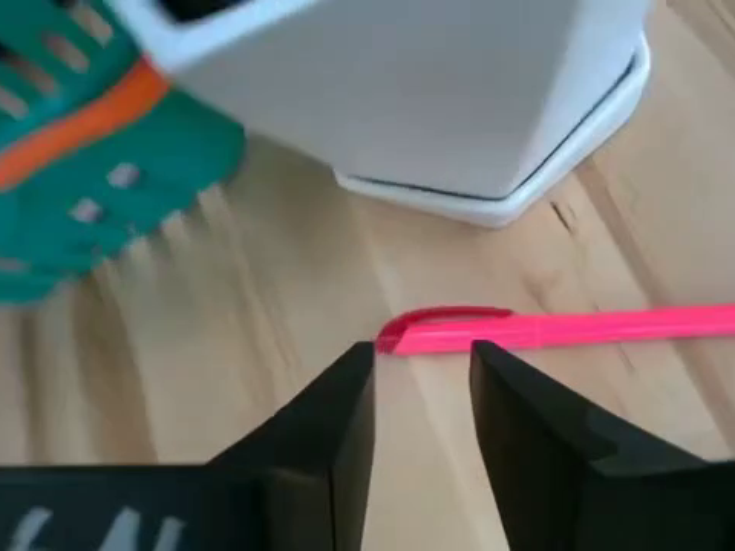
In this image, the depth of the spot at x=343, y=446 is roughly 2.5 in.
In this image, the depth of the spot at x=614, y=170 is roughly 7.1 in.
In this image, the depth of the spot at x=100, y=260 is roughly 10.9 in.
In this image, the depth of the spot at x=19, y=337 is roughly 11.9 in.
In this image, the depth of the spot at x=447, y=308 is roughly 7.6 in.
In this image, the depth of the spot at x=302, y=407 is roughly 2.9 in.
